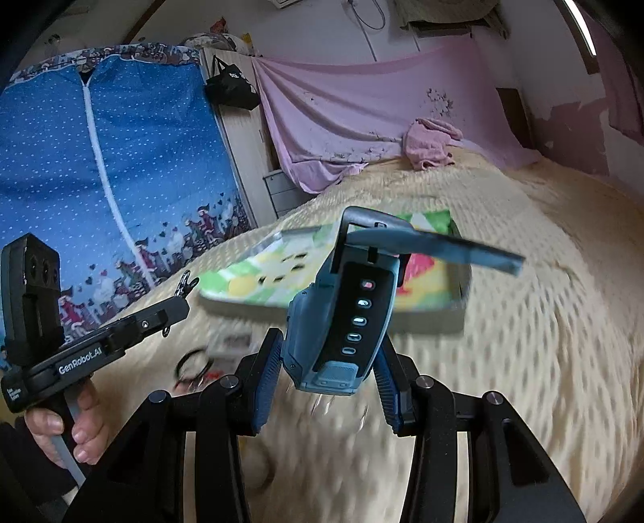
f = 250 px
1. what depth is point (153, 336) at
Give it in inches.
11.9 inches
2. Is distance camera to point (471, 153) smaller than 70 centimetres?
no
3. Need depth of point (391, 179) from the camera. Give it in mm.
967 millimetres
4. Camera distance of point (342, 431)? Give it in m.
0.153 metres
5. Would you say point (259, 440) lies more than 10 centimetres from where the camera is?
yes
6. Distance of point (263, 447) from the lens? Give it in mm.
150 millimetres
